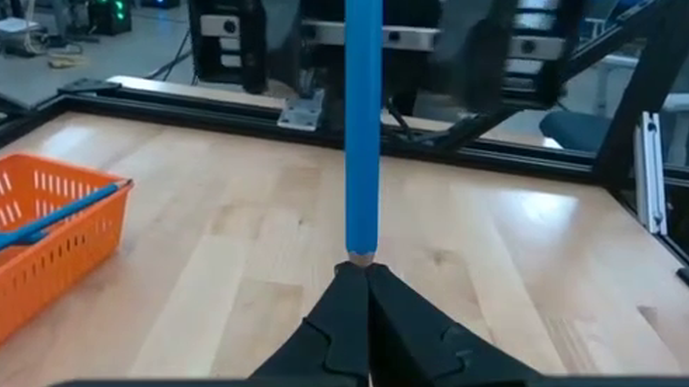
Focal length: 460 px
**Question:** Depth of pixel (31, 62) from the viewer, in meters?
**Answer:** Estimated at 3.422 meters.

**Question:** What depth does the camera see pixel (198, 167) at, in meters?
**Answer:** 0.501 meters or so.

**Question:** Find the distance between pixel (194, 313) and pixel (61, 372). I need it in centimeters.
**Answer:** Around 8.5 centimeters.

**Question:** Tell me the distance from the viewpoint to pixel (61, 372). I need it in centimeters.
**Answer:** It's roughly 25.0 centimeters from the lens.

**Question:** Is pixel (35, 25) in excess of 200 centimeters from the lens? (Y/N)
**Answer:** Y

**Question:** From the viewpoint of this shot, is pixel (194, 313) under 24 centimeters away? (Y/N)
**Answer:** N

